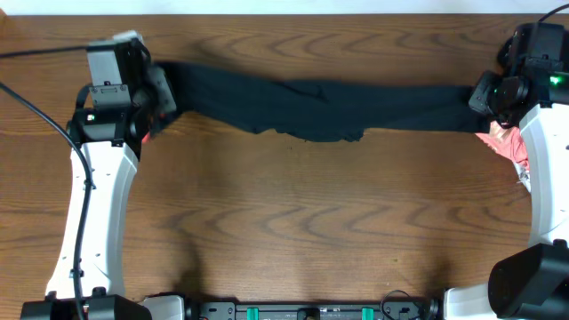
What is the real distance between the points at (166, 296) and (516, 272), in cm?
52.6
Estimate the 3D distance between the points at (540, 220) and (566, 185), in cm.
4.7
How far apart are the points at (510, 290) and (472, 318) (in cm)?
16.4
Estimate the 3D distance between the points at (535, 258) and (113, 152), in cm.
47.2
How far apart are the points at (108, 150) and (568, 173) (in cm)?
51.9
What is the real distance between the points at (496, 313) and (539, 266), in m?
0.102
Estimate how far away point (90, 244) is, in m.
0.421
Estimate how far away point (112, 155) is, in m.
0.470
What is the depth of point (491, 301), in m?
0.494
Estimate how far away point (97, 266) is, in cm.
41.1
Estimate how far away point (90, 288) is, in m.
0.399
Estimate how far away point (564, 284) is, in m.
0.450
